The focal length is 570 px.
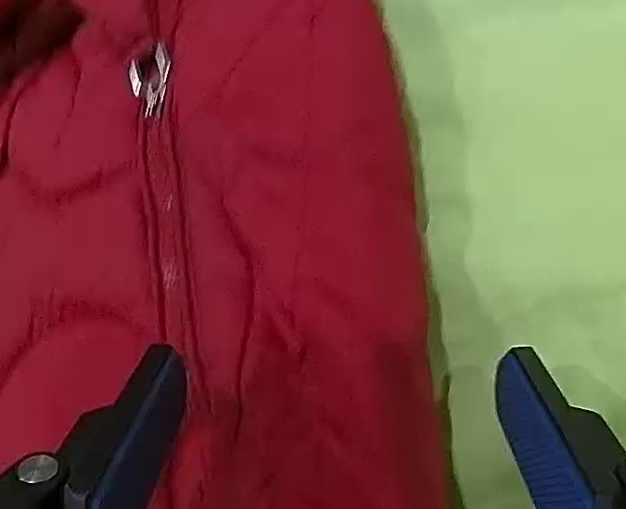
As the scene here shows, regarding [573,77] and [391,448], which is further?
[573,77]

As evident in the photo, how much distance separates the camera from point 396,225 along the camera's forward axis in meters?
0.136

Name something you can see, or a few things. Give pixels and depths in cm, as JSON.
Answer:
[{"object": "red jacket", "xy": [140, 265], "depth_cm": 17.4}]

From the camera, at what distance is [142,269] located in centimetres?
17.3

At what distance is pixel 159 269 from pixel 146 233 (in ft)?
0.054

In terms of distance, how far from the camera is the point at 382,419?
11.2 cm

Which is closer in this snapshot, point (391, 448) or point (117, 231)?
point (391, 448)

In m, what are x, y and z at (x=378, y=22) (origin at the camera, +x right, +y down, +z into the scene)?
(0.021, -0.073, 0.169)

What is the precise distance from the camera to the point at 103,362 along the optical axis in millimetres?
162

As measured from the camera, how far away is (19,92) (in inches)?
11.60

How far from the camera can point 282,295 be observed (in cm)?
13.5

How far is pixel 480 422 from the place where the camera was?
131 millimetres

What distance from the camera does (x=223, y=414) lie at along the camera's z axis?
5.22 inches

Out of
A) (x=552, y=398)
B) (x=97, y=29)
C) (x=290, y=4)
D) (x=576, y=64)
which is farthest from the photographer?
(x=97, y=29)

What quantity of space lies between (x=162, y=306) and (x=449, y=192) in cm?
8.9

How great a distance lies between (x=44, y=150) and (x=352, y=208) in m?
0.177

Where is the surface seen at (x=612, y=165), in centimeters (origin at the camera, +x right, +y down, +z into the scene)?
(8.0, -2.3, 13.7)

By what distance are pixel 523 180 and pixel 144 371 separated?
0.109 metres
